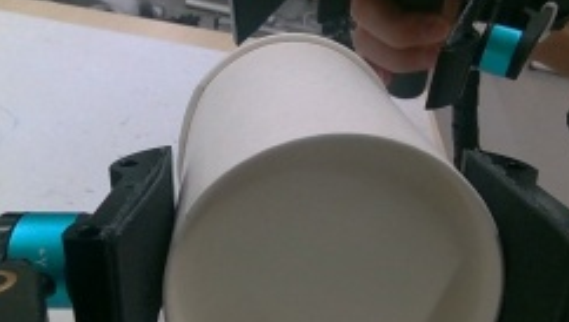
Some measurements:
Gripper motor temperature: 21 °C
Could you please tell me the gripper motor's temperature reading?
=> The gripper motor's temperature reading is 21 °C.
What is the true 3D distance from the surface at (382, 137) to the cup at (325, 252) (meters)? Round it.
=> The distance of the surface at (382, 137) from the cup at (325, 252) is about 0.02 meters.
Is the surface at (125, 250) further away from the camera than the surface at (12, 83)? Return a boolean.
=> false
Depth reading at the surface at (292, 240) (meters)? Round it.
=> The surface at (292, 240) has a depth from the camera of 0.08 meters.
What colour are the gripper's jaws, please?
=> Black
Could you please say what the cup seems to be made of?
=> Paper or thin card
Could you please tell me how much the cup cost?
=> I can't tell the cup's price from this photo.
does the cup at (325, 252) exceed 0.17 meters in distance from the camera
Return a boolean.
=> false
